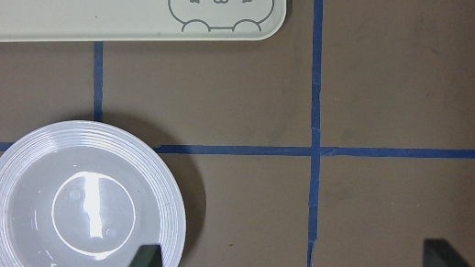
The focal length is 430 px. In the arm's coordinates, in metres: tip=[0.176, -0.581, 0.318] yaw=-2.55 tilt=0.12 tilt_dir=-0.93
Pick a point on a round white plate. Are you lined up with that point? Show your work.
Round white plate: at (78, 194)
Spot straight below the gripper: (272, 150)
Error right in the image ≈ -0.218 m
Error up in the image ≈ -0.044 m
Image right, in the arm's axes = (cos(yaw), sin(yaw)) = (cos(-2.55), sin(-2.55)) = (-0.830, -0.558)
Image up, in the arm's axes = (-sin(yaw), cos(yaw)) = (0.558, -0.830)
Move = error right * image right + error up * image up = -0.218 * (-0.830, -0.558) + (-0.044) * (0.558, -0.830) = (0.156, 0.158) m
Goal = tip + move = (0.176, -0.581) + (0.156, 0.158) = (0.332, -0.423) m
Distance to move = sqrt(0.156^2 + 0.158^2) = 0.222 m
Lined up (within 0.02 m)? 0.222 >= 0.02, so no
